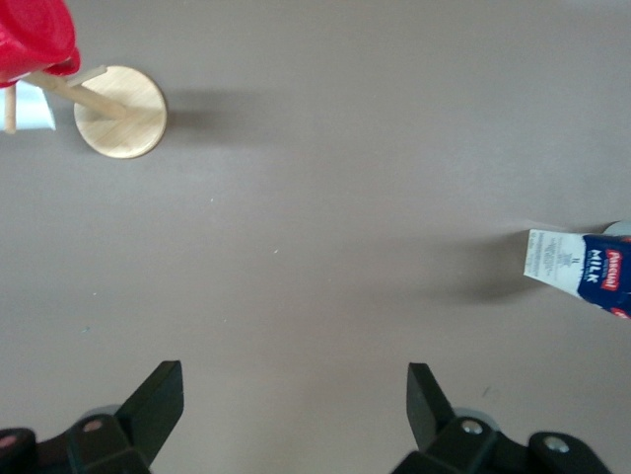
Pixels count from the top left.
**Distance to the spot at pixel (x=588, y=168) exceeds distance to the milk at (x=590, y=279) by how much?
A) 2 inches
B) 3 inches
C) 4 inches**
C)

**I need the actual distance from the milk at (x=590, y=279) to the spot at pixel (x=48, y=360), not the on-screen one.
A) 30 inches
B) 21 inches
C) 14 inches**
A)

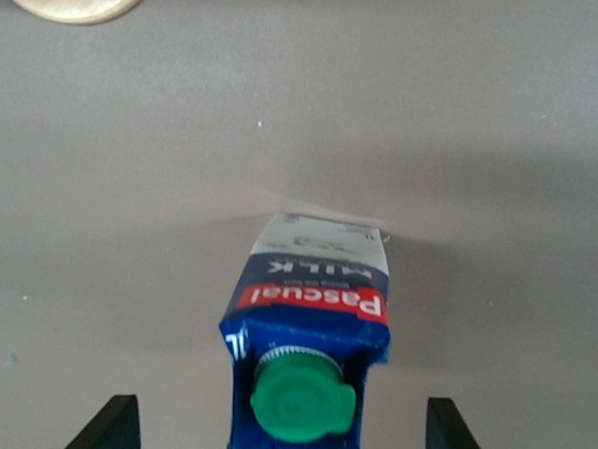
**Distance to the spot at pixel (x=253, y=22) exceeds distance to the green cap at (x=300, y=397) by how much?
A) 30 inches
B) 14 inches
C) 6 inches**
C)

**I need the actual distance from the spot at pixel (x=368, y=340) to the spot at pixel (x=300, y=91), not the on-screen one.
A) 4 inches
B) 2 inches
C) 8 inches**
C)

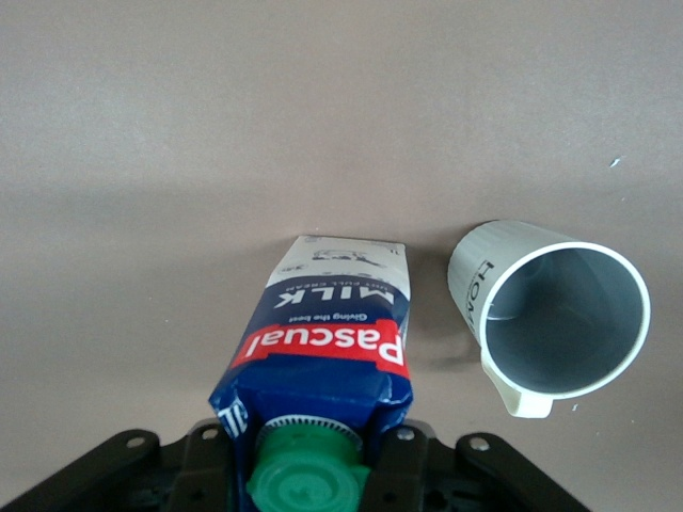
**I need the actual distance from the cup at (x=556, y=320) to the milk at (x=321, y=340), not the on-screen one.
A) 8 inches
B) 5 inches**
A)

